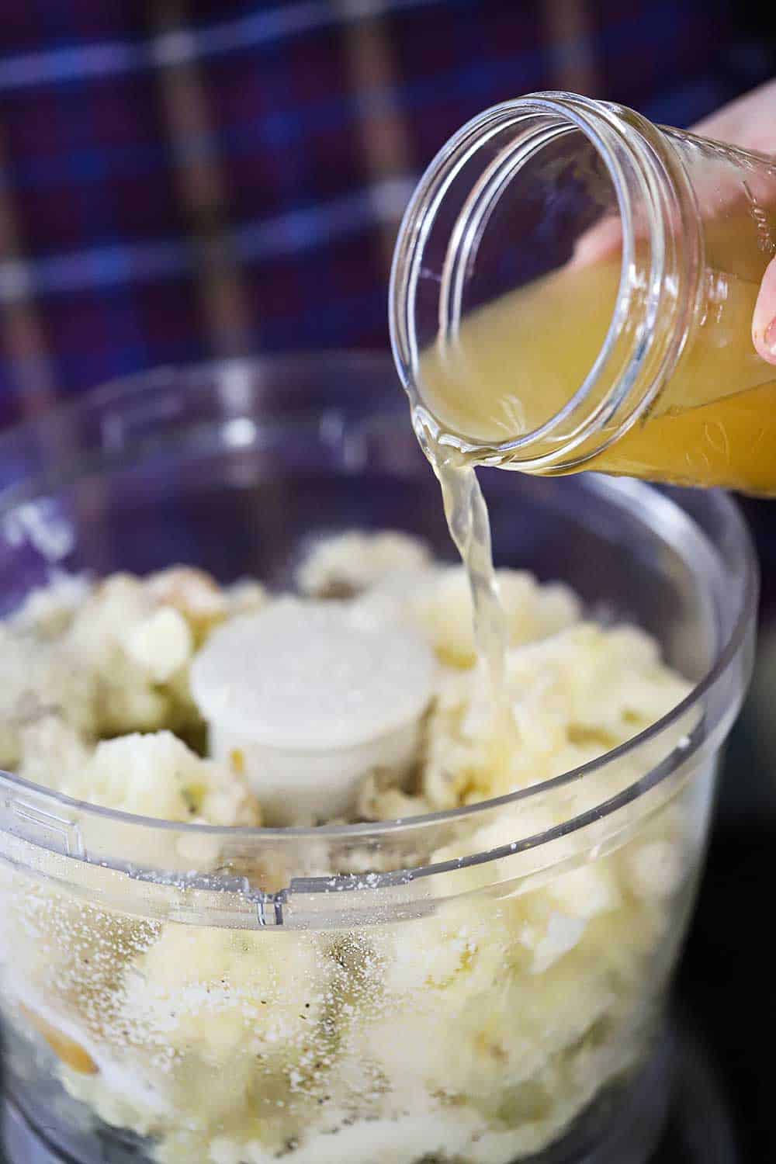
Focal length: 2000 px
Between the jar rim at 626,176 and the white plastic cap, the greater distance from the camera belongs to the white plastic cap.
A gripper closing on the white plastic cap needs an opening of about 4.8 cm.
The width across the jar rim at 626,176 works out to 6.4 cm.
